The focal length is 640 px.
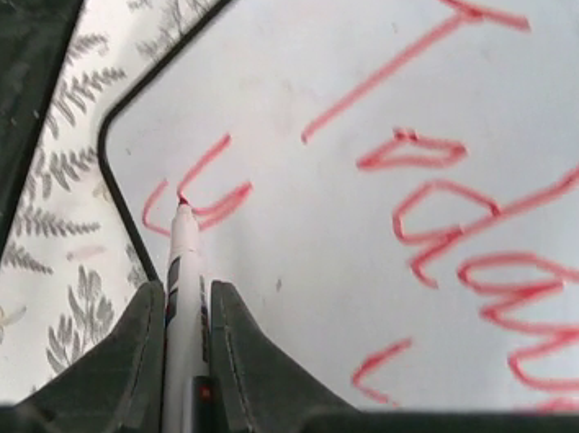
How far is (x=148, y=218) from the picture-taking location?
10.37 inches

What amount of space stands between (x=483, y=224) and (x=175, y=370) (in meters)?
0.102

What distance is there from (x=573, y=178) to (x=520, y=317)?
0.125 feet

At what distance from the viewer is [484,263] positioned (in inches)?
7.15

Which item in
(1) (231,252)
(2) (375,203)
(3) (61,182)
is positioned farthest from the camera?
(3) (61,182)

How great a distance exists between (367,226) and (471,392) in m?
0.055

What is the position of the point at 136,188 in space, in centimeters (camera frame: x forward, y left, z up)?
(26.5, 6.5, 1.2)

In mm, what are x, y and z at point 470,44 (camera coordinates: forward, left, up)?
(180, -48, 46)

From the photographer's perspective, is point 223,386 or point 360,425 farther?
point 223,386

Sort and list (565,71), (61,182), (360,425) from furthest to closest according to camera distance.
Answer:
(61,182) → (565,71) → (360,425)

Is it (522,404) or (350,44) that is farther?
(350,44)

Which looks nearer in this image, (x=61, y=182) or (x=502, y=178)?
(x=502, y=178)

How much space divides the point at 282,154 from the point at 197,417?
126 mm

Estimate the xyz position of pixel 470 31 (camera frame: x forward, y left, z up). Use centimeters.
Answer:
(18.0, -4.8, 4.9)

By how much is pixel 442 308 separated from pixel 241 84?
0.101 metres

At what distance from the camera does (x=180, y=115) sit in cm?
24.5

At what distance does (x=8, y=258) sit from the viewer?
0.265m

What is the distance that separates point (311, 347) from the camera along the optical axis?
216mm

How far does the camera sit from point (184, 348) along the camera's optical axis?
121mm

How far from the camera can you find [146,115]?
25.7 cm

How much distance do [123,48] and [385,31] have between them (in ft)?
0.470

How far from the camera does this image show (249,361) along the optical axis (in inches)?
3.78

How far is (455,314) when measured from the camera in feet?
0.614
